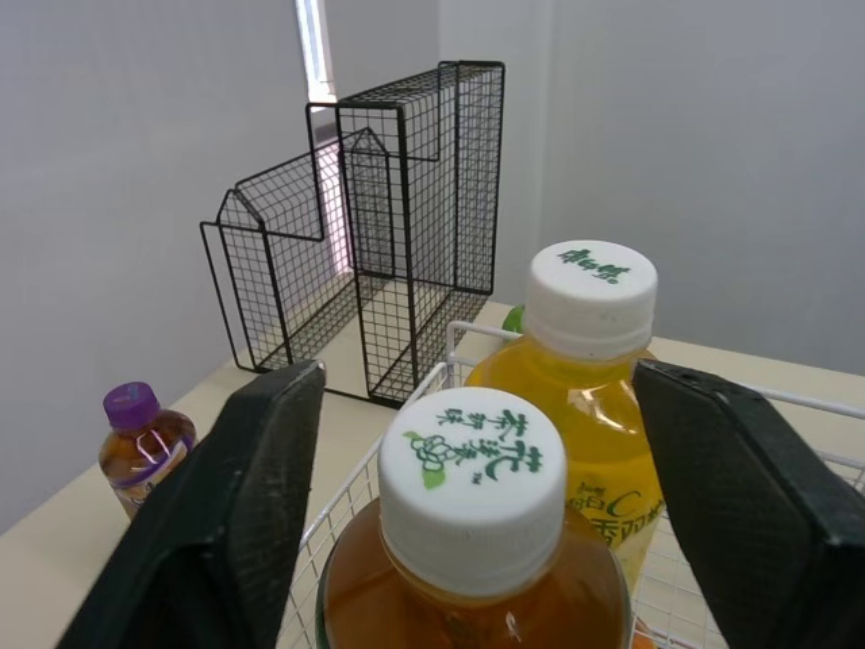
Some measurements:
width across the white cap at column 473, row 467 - 2.7 cm
